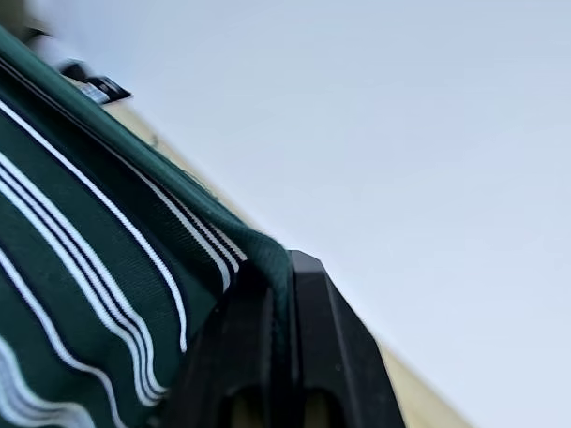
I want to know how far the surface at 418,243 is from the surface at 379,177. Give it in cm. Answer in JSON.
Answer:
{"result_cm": 15.5}
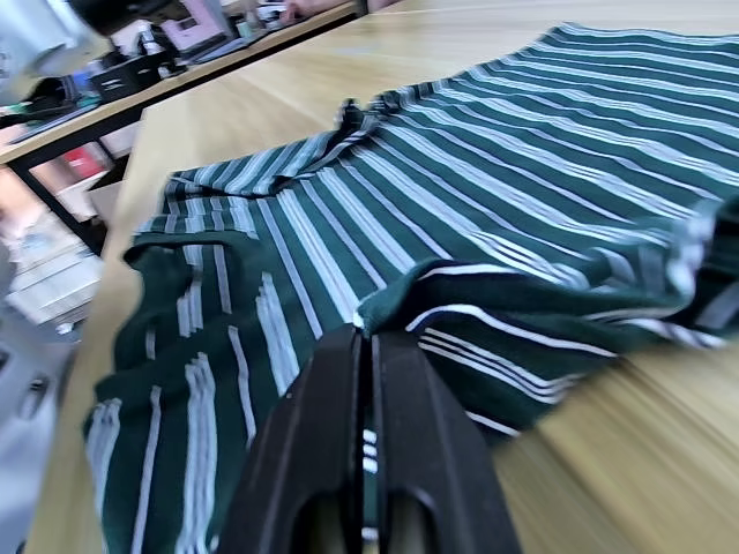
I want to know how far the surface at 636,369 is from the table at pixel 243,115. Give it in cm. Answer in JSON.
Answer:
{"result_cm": 54.6}
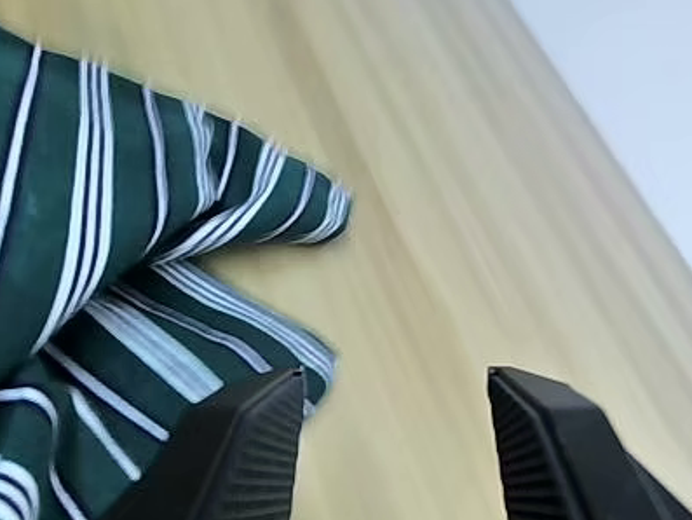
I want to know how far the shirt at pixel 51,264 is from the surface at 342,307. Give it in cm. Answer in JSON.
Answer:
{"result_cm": 11.7}
